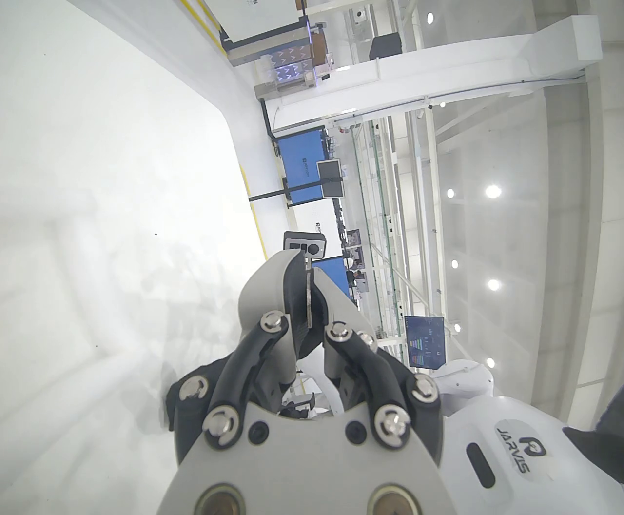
What's the z-distance of the key at (308,292) from the camera (m)? Number only. -> 0.12
How far is the spot at pixel (154,485) from where the picture was taken (m)? Number only. -> 0.24
Is the distance from the camera to the spot at pixel (208,69) greater than the distance to the spot at pixel (288,72)? (yes/no) -> No.
From the spot at pixel (439,427), how far is the key at (308,292) (m)? Number only. -> 0.08
For this image, determine the depth of the spot at pixel (88,64). Give it in m. Number only. -> 0.24
Please estimate how far the spot at pixel (88,64) lies from the spot at pixel (288,72). Give it in m. Number only. -> 4.38
